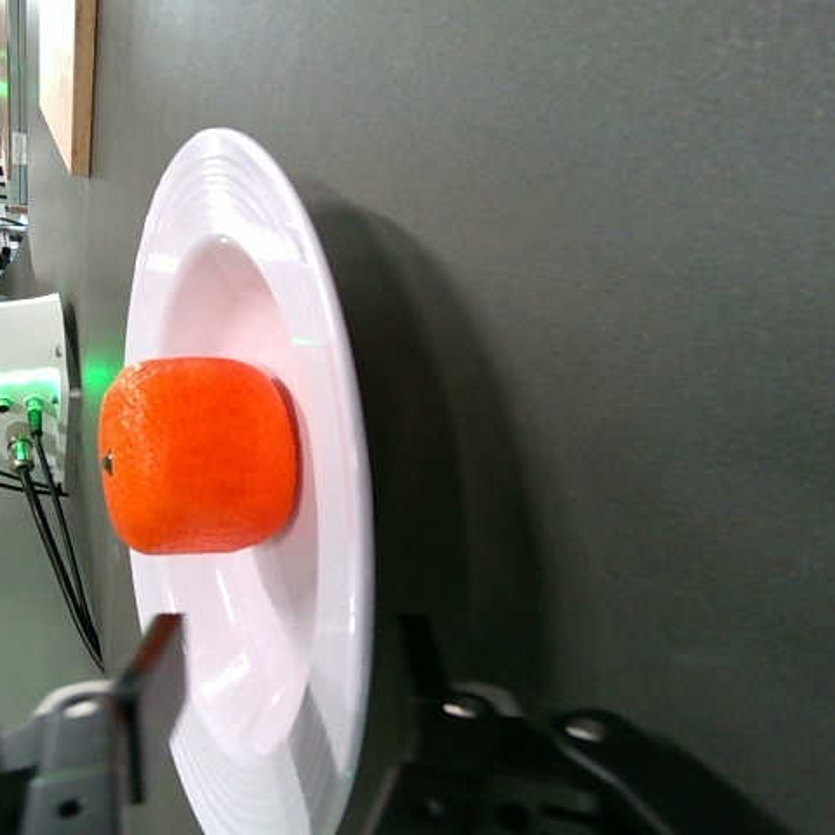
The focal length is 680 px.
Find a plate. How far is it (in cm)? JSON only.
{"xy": [233, 279], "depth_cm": 21.7}
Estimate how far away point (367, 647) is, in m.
0.11
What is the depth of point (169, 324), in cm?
25.6
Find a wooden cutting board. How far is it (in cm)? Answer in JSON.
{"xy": [72, 30], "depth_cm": 54.3}
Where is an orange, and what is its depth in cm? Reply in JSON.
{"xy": [199, 439], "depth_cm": 19.3}
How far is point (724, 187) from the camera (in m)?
0.10
